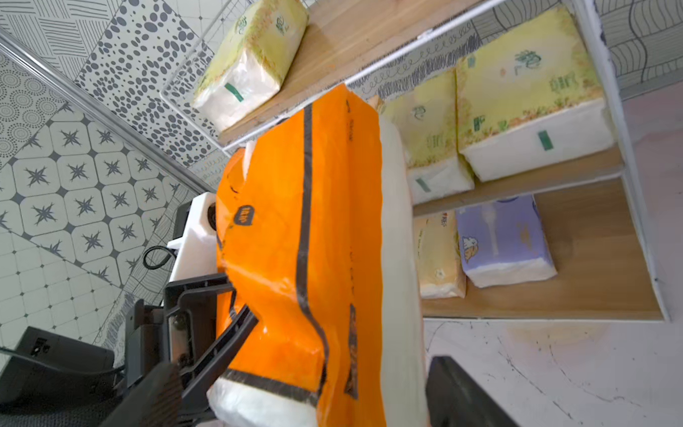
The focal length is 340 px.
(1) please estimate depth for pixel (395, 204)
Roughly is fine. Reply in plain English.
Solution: The range from the camera to pixel (395, 204) is 169 mm.
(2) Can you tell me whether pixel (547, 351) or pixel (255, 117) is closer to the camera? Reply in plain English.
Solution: Between pixel (547, 351) and pixel (255, 117), the one closer to the camera is pixel (255, 117).
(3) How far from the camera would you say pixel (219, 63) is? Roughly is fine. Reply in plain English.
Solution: Pixel (219, 63) appears at a camera distance of 292 mm.
